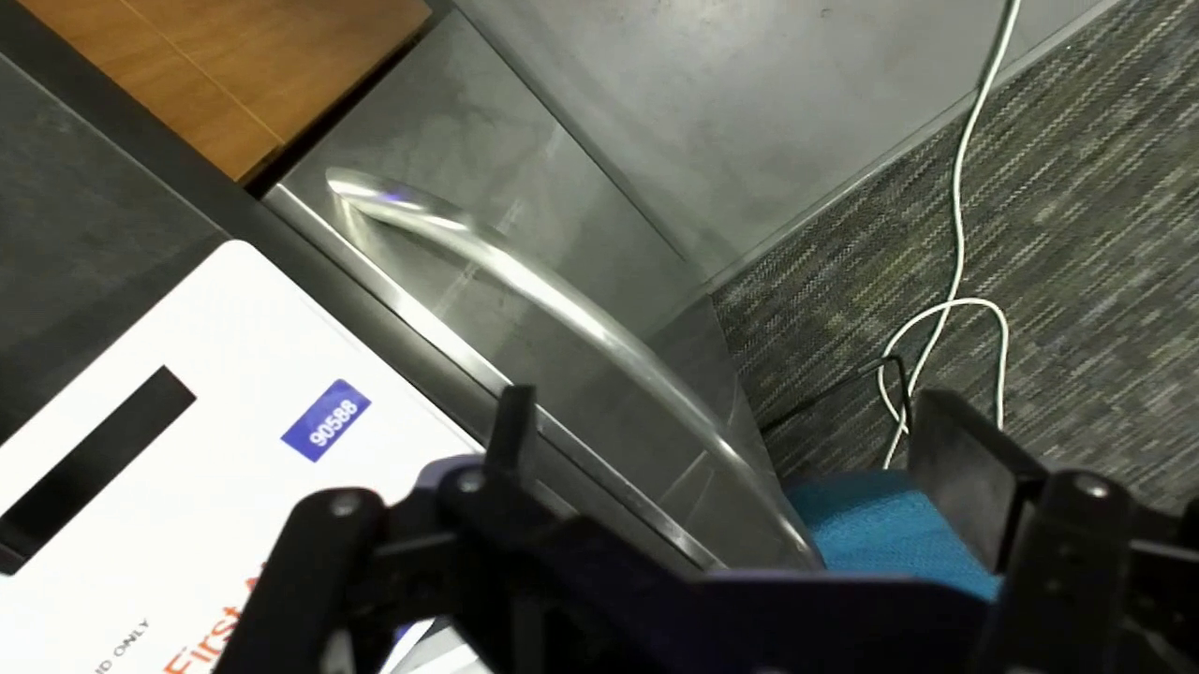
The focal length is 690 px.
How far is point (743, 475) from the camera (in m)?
0.512
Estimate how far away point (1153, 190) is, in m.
1.282
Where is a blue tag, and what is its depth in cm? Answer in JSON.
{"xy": [326, 420], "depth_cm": 30.9}
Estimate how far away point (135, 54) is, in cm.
37.1
